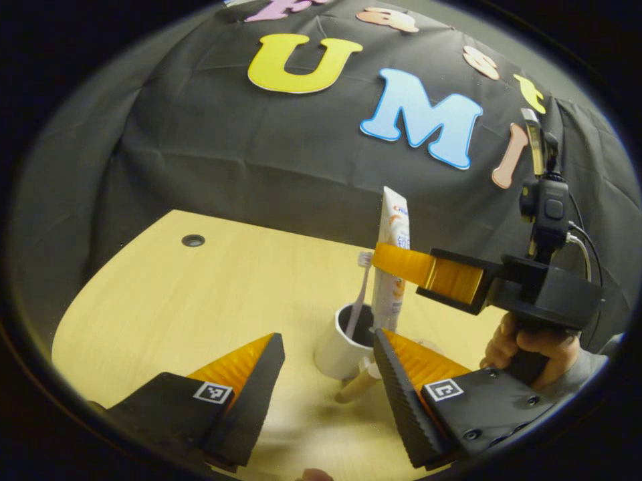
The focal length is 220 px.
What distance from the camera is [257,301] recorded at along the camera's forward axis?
342 millimetres

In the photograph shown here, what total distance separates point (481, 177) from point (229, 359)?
900 mm

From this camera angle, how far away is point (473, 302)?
10.5 cm

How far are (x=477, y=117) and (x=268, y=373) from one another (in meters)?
0.966

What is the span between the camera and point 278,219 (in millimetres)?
658

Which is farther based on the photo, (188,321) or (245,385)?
(188,321)

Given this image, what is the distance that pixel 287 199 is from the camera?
0.632 metres

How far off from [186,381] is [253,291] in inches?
12.25

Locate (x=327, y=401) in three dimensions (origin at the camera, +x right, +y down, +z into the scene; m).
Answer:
(0.007, 0.233, 0.200)

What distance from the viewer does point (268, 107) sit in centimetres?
49.7

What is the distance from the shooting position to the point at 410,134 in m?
0.559

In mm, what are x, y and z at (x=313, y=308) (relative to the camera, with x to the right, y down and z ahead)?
(-14, 138, 368)

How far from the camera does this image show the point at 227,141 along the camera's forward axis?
53.2 cm

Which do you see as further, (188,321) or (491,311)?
(491,311)

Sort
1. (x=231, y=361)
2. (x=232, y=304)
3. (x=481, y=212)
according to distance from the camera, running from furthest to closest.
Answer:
1. (x=481, y=212)
2. (x=232, y=304)
3. (x=231, y=361)

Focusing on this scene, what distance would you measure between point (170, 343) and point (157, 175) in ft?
2.056

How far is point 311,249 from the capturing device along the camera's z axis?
577 mm

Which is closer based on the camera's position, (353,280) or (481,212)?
(353,280)

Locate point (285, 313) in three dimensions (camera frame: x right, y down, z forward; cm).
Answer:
(-6.0, 13.9, 33.6)

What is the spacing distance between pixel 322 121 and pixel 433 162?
1.265ft

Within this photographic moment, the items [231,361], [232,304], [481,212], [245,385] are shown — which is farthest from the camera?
[481,212]

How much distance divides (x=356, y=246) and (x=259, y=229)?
31.0 cm

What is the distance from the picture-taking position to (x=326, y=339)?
24.0cm
